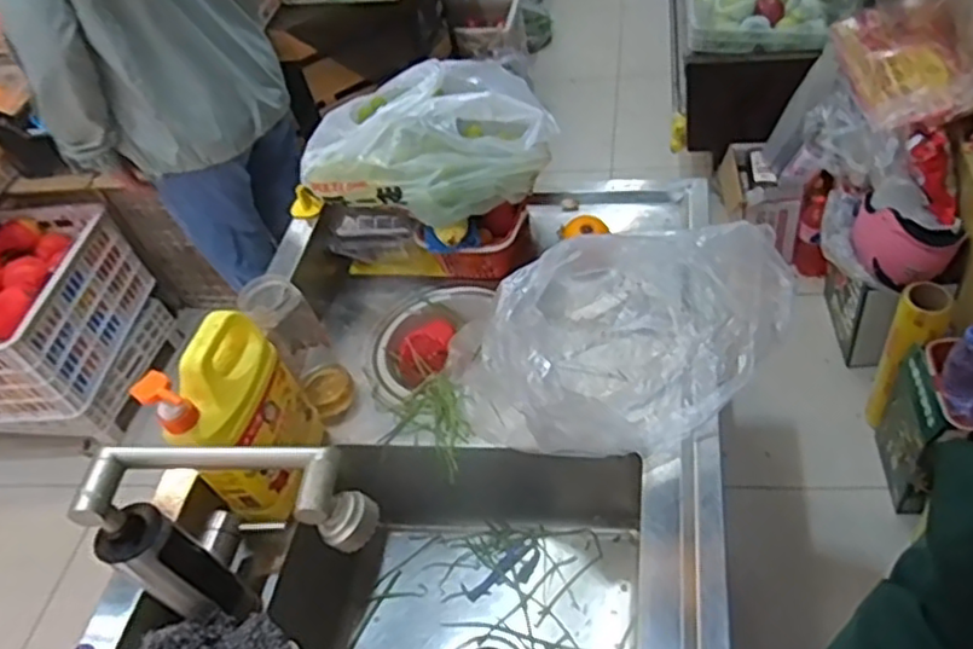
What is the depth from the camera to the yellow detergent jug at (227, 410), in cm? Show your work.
Opposite edges: (149, 373), (286, 523)
Physical size across the view: about 21.6 cm
Apparent size = sqrt((286 - 149)^2 + (523 - 373)^2) = 203 px
Focal length: about 750 px
Distance from the camera = focal length * physical size / apparent size = 750 * 21.6 / 203 = 79.8 cm
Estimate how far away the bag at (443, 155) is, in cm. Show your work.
Opposite edges: (313, 194), (543, 104)
Physical size across the view: about 33.6 cm
Apparent size = sqrt((543 - 313)^2 + (194 - 104)^2) = 247 px
Distance from the camera = focal length * physical size / apparent size = 750 * 33.6 / 247 = 102.0 cm
